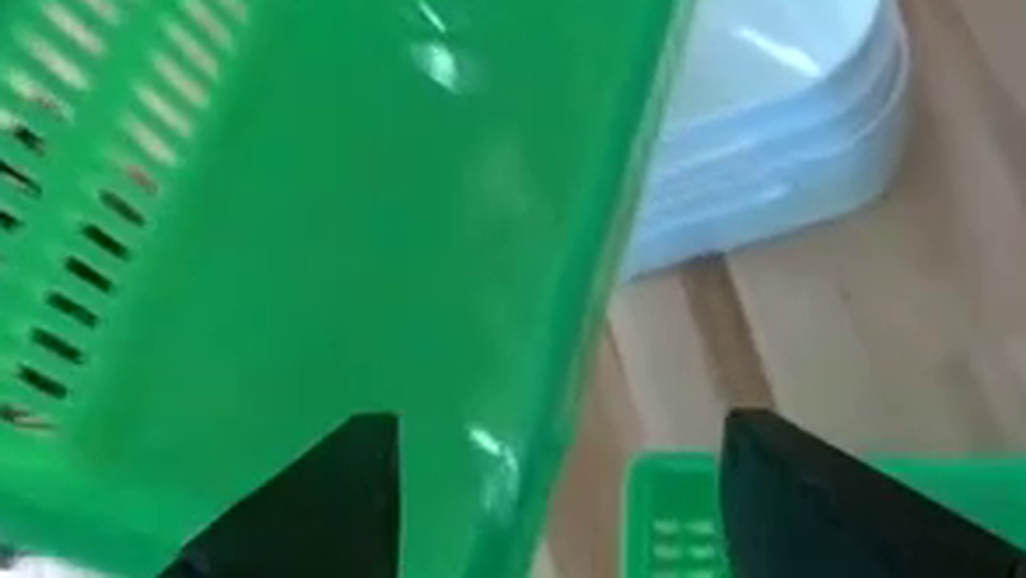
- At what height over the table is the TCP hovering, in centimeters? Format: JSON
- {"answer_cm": 25.5}
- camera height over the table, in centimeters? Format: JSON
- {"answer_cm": 35.9}
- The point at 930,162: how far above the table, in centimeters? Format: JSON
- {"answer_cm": 0.0}
